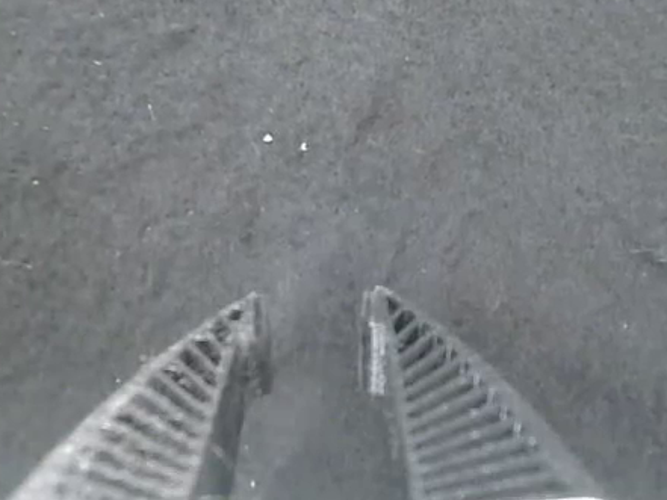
Give me the depth of pixel [303, 210].
15.9 cm
Quick one: depth of pixel [209, 352]?
11.6 cm
Range to pixel [365, 484]?
14.8 cm
Work out how far pixel [457, 432] is from the camera's viewpoint.
9.7 cm
I need to know if pixel [162, 459] is closer than 6 cm to the camera. (yes/no)
no
How far apart are pixel [457, 432] and pixel [303, 210] in real space, point to point?
7.5 cm
For this image, determine the depth of pixel [499, 248].
15.9 cm
